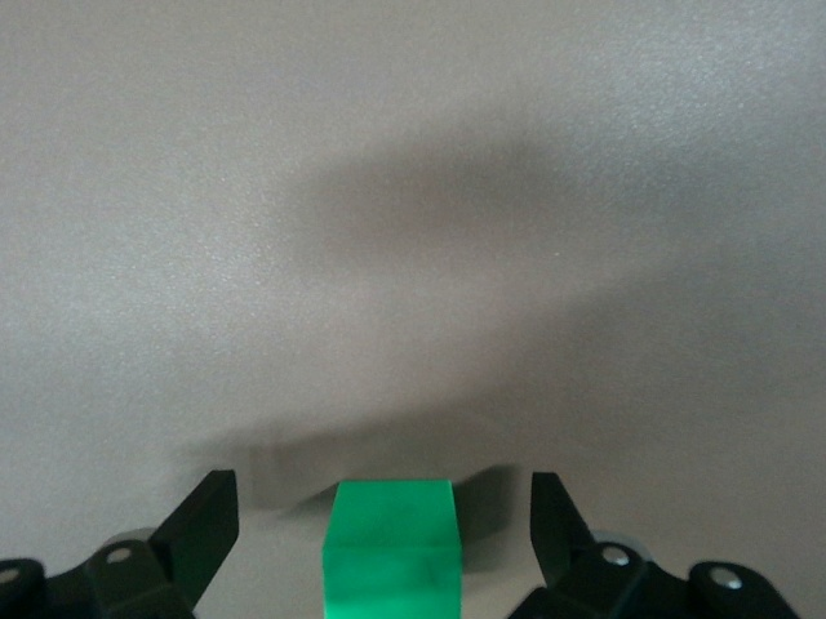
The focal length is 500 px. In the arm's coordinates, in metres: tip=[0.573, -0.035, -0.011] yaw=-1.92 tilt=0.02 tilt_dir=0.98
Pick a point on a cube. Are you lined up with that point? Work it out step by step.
Cube: pixel (391, 546)
Spot straight below the gripper: (385, 503)
Error right in the image ~ 0.005 m
Error up in the image ~ 0.007 m (measured parallel to the ground, though from here the point appears below the landing spot)
Image right, in the arm's axes = (cos(yaw), sin(yaw)) = (cos(-1.92), sin(-1.92)) = (-0.342, -0.940)
Image up, in the arm's axes = (-sin(yaw), cos(yaw)) = (0.940, -0.342)
Move = error right * image right + error up * image up = 0.005 * (-0.342, -0.940) + 0.007 * (0.940, -0.342) = (0.005, -0.007) m
New position = tip + move = (0.573, -0.035) + (0.005, -0.007) = (0.578, -0.042) m
Distance to move = sqrt(0.005**2 + (-0.007)**2) = 0.009 m
Lined up (within 0.02 m)? 0.009 < 0.02, so yes
